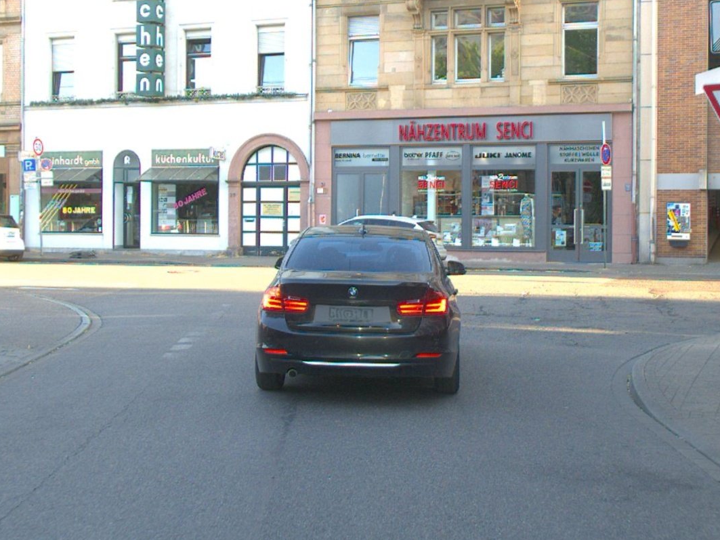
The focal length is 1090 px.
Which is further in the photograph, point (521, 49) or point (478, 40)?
point (478, 40)

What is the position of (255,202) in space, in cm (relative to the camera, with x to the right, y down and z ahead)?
(-358, -220, 3774)

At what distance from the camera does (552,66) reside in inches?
1316

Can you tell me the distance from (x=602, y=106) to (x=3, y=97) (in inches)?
884

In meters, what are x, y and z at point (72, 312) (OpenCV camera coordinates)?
(-4.78, 0.66, 18.53)

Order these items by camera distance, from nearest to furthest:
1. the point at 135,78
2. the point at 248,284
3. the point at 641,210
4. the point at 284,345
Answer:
the point at 284,345
the point at 248,284
the point at 641,210
the point at 135,78

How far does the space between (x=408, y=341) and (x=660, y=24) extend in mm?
26024

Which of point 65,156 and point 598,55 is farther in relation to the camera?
point 65,156

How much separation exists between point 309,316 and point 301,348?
0.27 metres

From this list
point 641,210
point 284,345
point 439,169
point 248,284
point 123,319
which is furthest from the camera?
point 439,169

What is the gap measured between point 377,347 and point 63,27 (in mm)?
34499

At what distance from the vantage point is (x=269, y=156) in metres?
37.4

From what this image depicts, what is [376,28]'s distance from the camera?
117 ft

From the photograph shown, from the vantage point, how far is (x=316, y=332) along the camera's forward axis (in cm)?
876

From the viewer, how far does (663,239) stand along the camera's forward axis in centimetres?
3235

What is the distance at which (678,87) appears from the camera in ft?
105

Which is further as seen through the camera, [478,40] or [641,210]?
[478,40]

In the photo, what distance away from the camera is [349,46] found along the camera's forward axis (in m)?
36.1

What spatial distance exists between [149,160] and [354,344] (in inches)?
1237

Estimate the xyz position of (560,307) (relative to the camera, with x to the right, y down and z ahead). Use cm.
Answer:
(322, 59, 1752)

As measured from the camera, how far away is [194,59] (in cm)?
3840

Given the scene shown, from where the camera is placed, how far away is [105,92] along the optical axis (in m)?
39.5

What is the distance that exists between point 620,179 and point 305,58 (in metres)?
11.2
